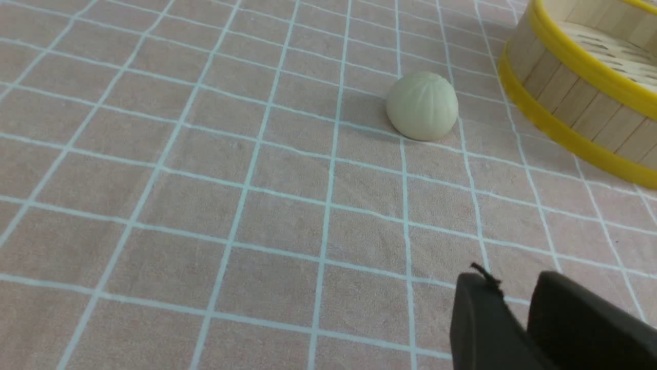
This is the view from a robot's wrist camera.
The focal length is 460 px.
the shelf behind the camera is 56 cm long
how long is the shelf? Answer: 56 cm
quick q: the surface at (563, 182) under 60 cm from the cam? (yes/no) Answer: Yes
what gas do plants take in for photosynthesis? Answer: carbon dioxide
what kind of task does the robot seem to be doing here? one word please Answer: tidying
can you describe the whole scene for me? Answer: a greyish-pink surface with a grid of pale blue lines fills most of the view. a small, pale green rounded object sits near the top, and part of a round woven basket with yellow trim is in the top right corner. dark gripper fingers poke in at the bottom right.
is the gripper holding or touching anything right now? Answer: no, it doesn't look like it's holding anything.
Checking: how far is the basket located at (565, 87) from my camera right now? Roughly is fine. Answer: Roughly 36 cm
